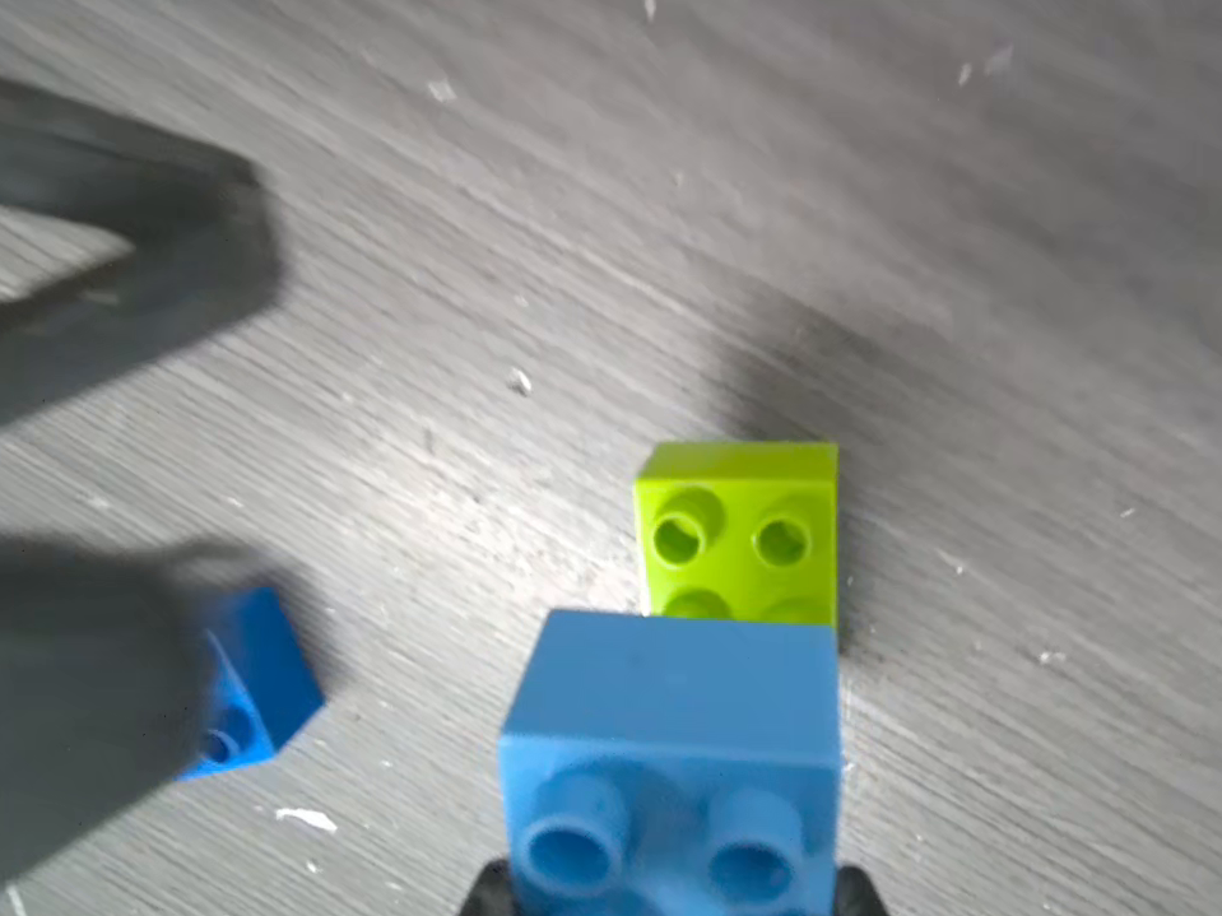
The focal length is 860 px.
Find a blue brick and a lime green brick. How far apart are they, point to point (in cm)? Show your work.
Blue brick: at (675, 724), depth ~ 7.7 cm
Lime green brick: at (735, 501), depth ~ 12.9 cm
Offset in the image plane ~ 1.5 cm
Depth offset = 12.9 - 7.7 = 5.2 cm
Total distance = sqrt(offset in the image plane**2 + depth offset**2) = sqrt(1.5**2 + 5.2**2) = 5.4 cm
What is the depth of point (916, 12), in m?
0.14
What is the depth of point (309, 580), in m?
0.20
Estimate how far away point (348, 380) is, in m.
0.18
